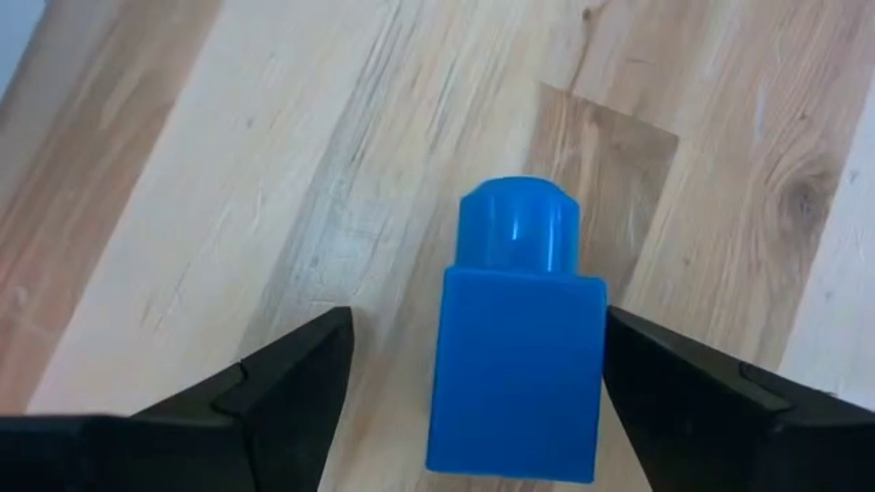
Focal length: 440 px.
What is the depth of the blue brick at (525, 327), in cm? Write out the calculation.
Real size: about 3.1 cm
Edges: (439, 320), (605, 334)
Size in pixels = sqrt((605 - 439)^2 + (334 - 320)^2) = 167 px
Distance from the camera = focal length * real size / size in pixels = 440 * 3.1 / 167 = 8.2 cm
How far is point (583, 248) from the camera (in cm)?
11.6
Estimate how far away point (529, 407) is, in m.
0.081
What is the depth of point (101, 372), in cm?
11.2
